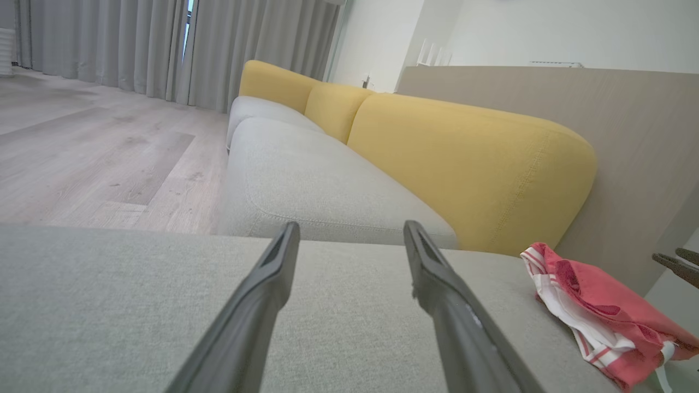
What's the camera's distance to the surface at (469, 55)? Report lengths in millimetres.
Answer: 1527 millimetres from the camera.
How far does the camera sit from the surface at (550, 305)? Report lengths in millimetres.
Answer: 334 millimetres.
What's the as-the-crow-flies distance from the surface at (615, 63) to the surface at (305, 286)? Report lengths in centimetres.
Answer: About 130.2 centimetres.
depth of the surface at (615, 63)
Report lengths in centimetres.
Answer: Its depth is about 88.2 centimetres.
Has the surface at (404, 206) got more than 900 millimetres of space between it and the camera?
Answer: nope
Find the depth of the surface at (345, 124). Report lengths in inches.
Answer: 64.6 inches or so.
